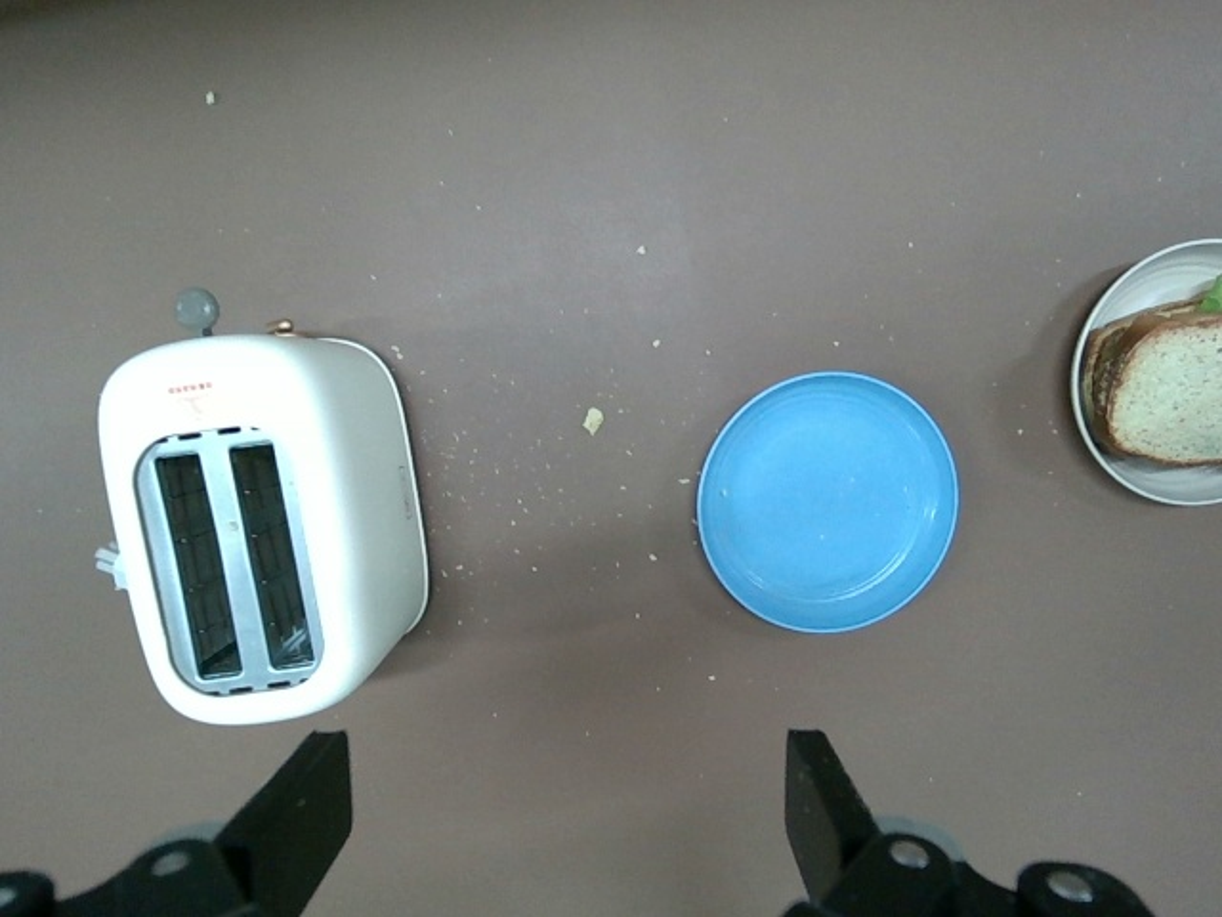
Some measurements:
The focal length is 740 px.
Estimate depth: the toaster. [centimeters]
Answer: about 43.4 centimetres
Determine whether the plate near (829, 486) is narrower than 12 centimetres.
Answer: no
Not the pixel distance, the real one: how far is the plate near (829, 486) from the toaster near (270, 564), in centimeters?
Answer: about 39.4 centimetres
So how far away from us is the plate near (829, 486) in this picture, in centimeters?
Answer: about 56.9 centimetres
